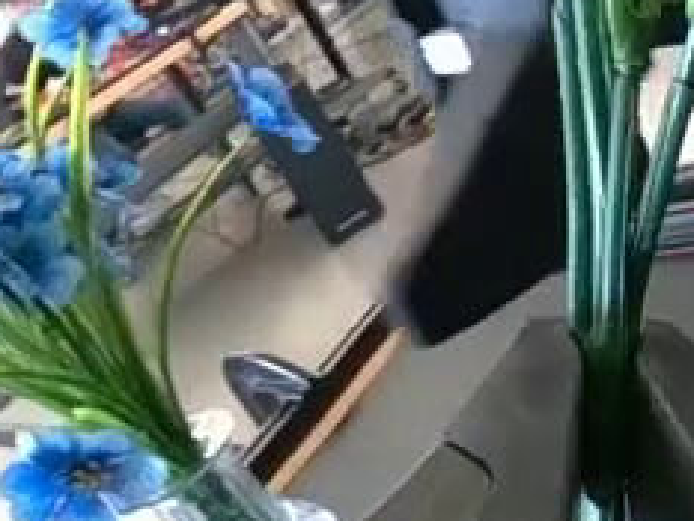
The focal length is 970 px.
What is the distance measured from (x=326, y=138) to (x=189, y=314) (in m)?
0.912

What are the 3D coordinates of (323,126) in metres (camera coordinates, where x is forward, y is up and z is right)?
(3.750, 0.515, -0.078)

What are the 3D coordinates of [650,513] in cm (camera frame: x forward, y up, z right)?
(8.2, -2.2, 2.6)

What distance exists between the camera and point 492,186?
5.33 inches

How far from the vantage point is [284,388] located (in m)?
0.661

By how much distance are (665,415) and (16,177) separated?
0.859 feet

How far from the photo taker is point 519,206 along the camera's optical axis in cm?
13.8

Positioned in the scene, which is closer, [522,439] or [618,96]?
[522,439]

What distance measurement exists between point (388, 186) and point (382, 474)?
349.5 centimetres

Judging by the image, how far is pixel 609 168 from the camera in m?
0.096

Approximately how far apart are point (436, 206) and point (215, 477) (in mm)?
280

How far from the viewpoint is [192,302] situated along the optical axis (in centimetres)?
412.9

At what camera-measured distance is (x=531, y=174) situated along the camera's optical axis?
0.465 feet

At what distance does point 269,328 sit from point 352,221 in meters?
0.621

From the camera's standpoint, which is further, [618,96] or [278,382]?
[278,382]

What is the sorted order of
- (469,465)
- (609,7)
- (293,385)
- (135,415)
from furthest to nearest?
(293,385) > (135,415) > (609,7) > (469,465)

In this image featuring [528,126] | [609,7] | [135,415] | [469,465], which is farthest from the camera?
[135,415]

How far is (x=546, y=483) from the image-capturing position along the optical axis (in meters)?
0.067

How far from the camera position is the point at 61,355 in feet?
1.078

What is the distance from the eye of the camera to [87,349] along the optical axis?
0.332m

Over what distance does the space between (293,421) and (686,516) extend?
0.585 metres

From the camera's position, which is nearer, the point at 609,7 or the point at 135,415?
the point at 609,7

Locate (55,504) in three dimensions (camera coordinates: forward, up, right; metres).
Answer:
(0.244, -0.057, -0.067)
